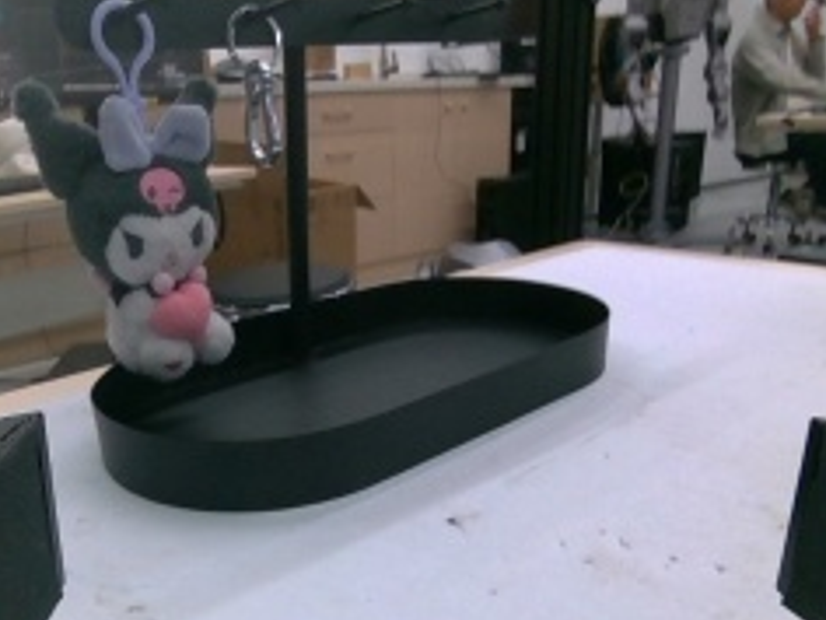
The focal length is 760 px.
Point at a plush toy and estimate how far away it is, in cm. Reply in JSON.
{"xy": [124, 169], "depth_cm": 31.4}
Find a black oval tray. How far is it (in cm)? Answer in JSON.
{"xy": [362, 380], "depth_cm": 41.7}
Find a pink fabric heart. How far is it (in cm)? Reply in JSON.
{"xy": [180, 317], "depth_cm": 33.8}
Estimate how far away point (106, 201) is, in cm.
31.4
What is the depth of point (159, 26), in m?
0.322
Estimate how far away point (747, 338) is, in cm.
45.6
